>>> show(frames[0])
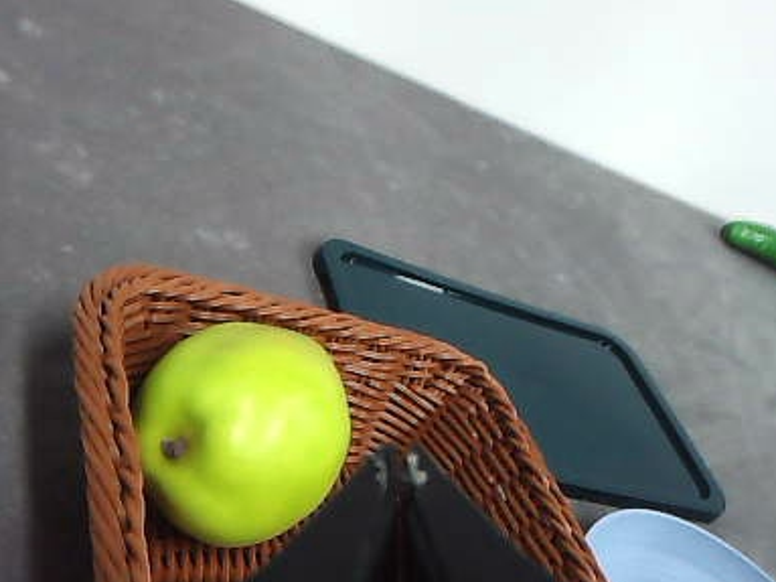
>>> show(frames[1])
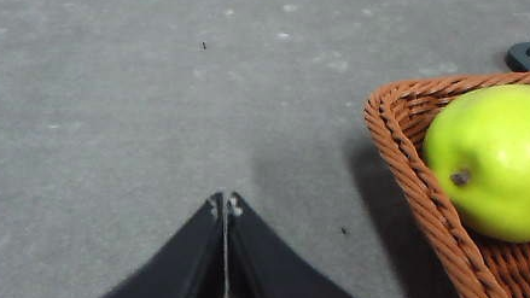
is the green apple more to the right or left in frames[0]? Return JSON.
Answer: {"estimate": "left"}
